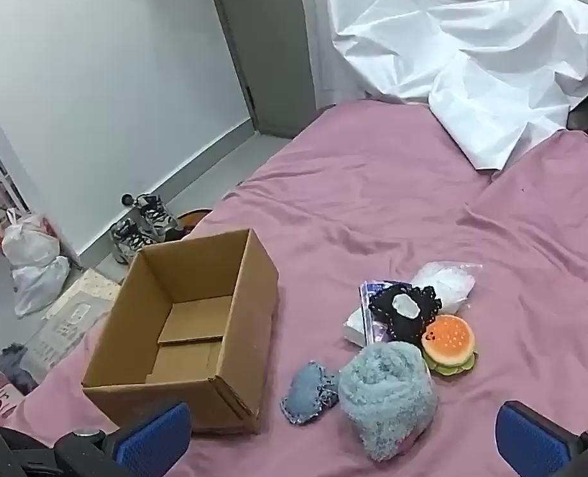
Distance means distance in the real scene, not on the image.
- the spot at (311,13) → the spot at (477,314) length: 78.1 centimeters
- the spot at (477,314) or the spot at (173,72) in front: the spot at (477,314)
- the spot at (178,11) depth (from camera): 154.6 centimeters
